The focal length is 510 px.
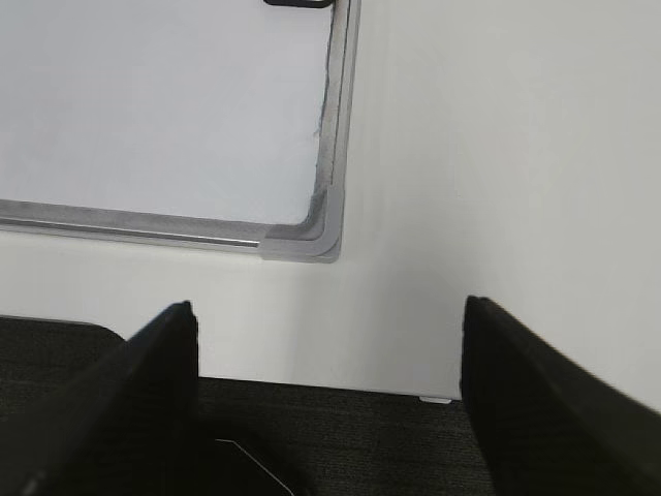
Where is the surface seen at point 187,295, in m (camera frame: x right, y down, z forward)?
(-0.085, 0.039, 0.298)

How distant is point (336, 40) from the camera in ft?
1.131

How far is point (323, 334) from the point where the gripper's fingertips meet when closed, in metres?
0.173

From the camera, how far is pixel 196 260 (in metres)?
0.304

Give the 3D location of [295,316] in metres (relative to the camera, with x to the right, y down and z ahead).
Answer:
(-0.021, 0.051, 0.294)

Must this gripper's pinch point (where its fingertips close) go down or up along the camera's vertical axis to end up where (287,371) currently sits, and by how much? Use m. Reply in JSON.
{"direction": "down", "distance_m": 0.054}

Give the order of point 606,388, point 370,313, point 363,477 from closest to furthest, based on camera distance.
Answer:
point 606,388 < point 370,313 < point 363,477

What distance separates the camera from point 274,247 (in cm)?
29.2

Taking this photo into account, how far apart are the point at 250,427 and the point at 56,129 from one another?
0.746 metres

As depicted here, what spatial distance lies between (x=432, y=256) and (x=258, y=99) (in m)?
0.151

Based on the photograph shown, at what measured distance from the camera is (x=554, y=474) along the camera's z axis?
7.6 cm

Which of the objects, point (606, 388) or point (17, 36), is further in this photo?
point (17, 36)

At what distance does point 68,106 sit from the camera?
13.05 inches

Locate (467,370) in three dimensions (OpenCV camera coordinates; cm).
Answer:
(3.0, 3.2, 11.4)

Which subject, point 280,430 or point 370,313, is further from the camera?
point 280,430

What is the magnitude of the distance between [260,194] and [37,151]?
14.4 cm

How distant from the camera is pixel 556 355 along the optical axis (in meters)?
0.091

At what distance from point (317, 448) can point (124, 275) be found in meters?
0.729

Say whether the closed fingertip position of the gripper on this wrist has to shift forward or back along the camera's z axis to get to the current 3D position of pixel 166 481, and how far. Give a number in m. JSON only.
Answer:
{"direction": "back", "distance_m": 0.021}

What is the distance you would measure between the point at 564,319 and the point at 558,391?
9.25 inches

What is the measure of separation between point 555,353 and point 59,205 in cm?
30.2

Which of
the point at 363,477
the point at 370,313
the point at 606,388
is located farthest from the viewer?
the point at 363,477

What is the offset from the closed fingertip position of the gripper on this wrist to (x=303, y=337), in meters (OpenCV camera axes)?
(-0.016, 0.036, 0.169)

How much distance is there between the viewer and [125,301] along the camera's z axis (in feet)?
0.974

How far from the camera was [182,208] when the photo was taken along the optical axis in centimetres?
30.9

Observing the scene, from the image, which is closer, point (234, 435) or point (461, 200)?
point (461, 200)

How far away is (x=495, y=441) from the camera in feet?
0.331
